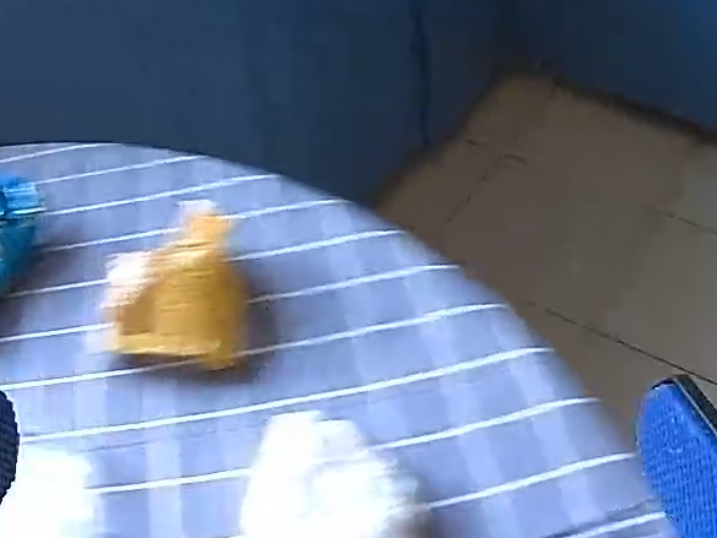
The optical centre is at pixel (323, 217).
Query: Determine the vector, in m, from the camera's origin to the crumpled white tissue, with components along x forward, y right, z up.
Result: (0.203, 0.002, -0.094)
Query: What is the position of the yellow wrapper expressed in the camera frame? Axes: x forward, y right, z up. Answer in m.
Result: (0.274, -0.052, -0.044)
